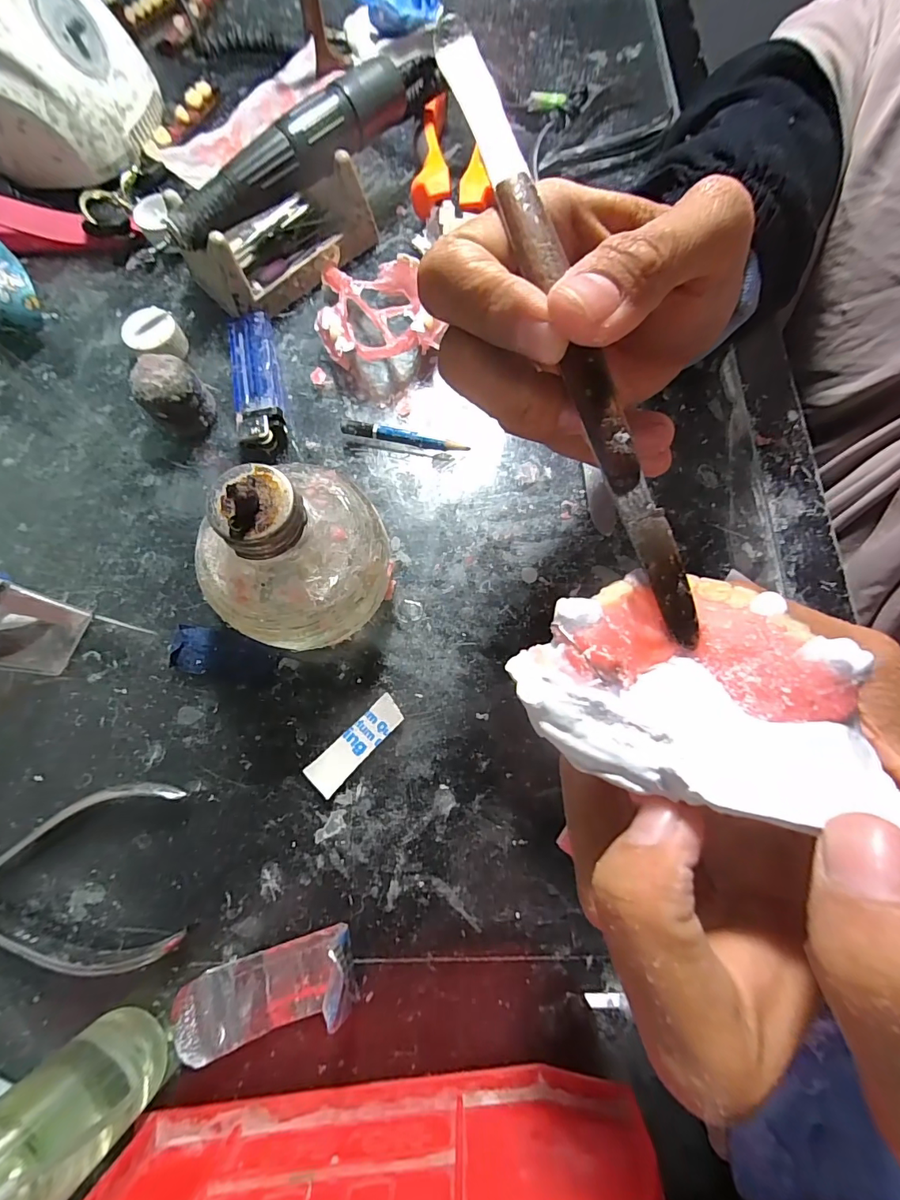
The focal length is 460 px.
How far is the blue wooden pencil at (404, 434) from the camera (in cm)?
23.8
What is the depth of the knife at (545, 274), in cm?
11.5
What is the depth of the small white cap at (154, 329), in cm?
25.2
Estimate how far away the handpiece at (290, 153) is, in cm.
24.0
